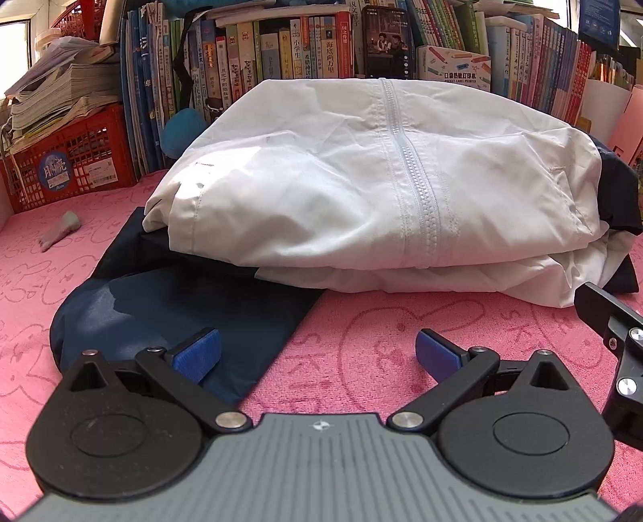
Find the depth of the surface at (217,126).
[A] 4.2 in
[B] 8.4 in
B
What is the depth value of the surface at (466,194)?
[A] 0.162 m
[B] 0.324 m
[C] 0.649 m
A
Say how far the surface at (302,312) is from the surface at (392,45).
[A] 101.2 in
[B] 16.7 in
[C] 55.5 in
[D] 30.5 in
B
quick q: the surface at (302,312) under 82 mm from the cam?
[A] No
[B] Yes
A
